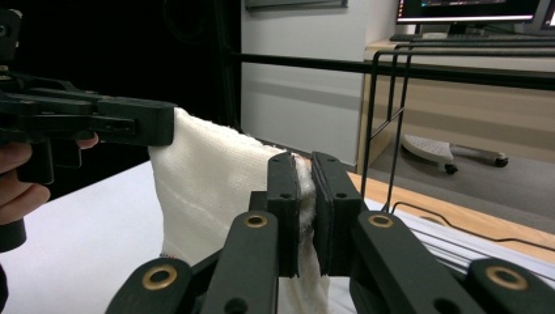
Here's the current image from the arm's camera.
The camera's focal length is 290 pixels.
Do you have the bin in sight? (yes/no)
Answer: no
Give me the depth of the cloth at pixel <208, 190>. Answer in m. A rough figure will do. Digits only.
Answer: 0.16
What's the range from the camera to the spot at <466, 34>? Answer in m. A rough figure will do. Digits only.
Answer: 1.51
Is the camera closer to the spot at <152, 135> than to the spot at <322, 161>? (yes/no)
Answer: no
